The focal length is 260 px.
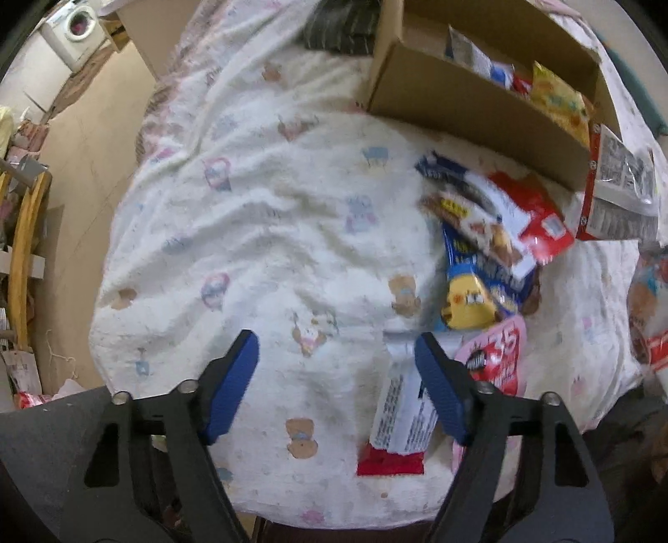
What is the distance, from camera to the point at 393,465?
0.123m

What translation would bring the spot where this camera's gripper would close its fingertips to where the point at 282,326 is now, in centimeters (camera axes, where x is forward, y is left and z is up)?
(2.1, 3.2, 0.0)

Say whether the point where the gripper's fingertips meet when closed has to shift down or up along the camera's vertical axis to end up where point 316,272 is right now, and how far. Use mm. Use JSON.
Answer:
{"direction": "up", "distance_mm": 32}

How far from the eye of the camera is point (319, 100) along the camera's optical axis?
6.90 inches

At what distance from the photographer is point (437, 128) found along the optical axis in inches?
7.30

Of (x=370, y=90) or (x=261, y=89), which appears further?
(x=261, y=89)

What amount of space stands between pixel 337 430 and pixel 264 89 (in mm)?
278

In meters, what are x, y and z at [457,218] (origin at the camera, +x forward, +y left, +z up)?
(0.150, -0.078, 0.032)

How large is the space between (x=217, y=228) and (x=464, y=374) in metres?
0.160

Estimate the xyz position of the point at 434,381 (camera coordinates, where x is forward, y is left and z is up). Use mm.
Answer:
(84, -37, -42)

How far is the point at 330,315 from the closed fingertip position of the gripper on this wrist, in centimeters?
2.5

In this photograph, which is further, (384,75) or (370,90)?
(370,90)

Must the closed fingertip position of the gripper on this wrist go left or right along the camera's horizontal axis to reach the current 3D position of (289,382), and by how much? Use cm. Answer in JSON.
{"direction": "left", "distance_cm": 2.7}

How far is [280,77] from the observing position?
0.633ft

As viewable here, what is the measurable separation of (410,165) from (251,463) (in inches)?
9.03

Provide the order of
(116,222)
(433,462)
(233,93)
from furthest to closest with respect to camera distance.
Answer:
(233,93) → (116,222) → (433,462)

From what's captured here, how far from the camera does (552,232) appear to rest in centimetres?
13.1

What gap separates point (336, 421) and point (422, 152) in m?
0.199

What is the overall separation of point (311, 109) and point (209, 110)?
0.324 feet

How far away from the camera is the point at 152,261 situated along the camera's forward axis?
14.6cm

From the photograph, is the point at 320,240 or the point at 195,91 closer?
the point at 320,240

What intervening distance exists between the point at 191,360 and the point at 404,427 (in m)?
0.129

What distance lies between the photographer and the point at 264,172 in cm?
16.2

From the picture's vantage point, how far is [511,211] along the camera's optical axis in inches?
5.29

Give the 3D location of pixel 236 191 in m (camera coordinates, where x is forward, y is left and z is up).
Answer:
(0.160, 0.067, 0.052)

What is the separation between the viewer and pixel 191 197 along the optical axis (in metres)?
0.159

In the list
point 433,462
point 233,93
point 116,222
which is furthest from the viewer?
point 233,93
